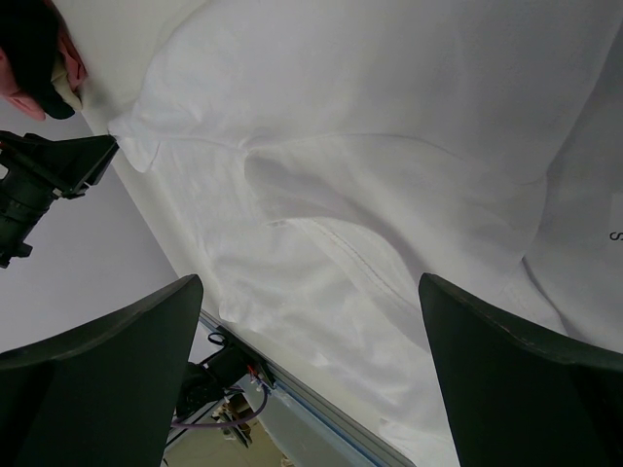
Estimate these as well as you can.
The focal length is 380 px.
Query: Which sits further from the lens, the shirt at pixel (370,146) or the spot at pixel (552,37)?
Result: I'd go with the shirt at pixel (370,146).
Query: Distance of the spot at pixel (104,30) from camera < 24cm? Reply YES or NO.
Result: NO
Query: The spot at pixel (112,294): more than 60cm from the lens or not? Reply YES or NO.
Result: YES
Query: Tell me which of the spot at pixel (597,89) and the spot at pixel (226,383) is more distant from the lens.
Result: The farther one is the spot at pixel (226,383).
